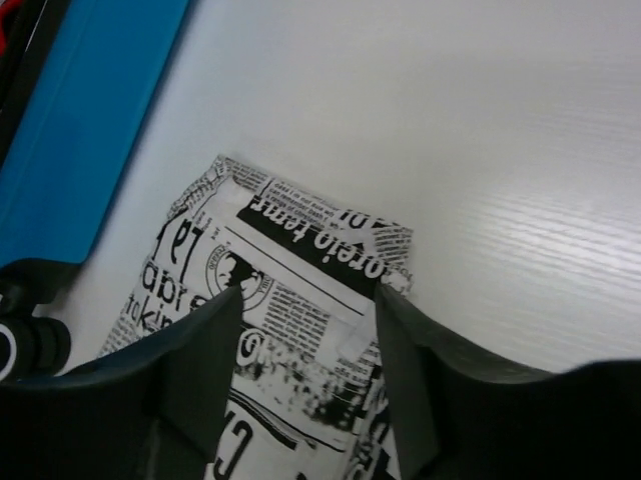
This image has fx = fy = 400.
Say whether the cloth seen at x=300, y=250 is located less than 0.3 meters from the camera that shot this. Yes.
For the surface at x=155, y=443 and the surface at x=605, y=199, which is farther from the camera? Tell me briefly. The surface at x=605, y=199, by depth.
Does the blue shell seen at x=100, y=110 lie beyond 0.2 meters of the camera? Yes.
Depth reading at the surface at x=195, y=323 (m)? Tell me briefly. Roughly 0.104 meters from the viewpoint.
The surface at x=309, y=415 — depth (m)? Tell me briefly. It's about 0.220 meters away.
